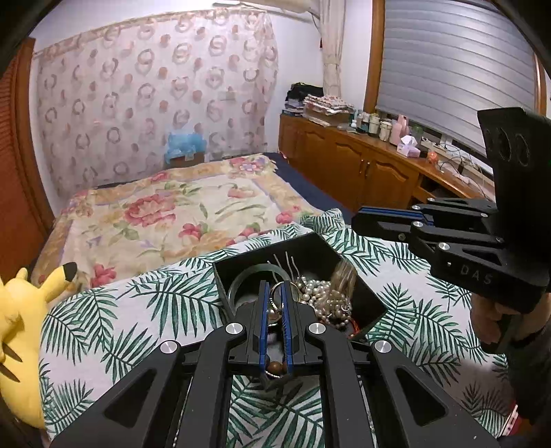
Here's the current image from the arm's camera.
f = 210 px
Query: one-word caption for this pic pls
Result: Bedroom
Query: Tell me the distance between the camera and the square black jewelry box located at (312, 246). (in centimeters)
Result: 25.4
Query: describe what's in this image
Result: A hand-held black gripper reaches over a divided black box of jewelry and small items on a leaf-print cover, with a floral bed, a patterned curtain and a wooden cabinet in a bright room.
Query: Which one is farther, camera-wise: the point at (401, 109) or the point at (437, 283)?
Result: point at (401, 109)
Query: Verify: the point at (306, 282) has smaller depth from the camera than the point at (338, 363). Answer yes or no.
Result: No.
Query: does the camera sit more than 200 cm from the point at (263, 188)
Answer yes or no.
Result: No.
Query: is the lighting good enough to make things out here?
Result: Yes, the scene is bright and evenly lit.
